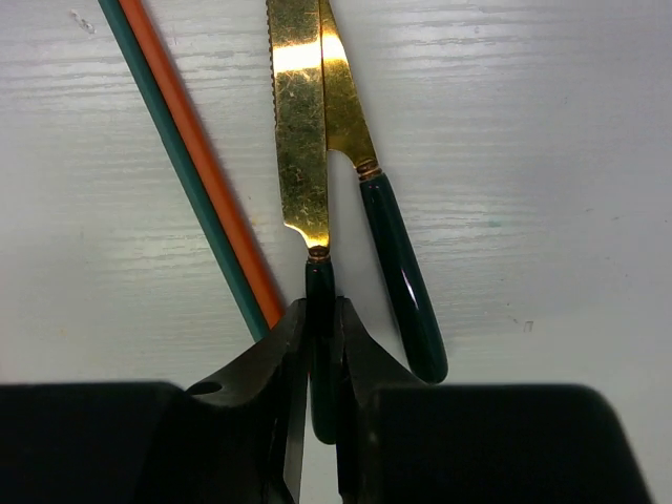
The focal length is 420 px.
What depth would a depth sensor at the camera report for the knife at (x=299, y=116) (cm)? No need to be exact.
12 cm

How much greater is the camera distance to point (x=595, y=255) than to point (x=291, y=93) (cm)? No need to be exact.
2 cm

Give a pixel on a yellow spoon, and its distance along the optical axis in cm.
I don't see any yellow spoon in this image.

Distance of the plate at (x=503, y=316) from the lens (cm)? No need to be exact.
I can't see the plate here.

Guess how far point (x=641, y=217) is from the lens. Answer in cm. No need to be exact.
14 cm

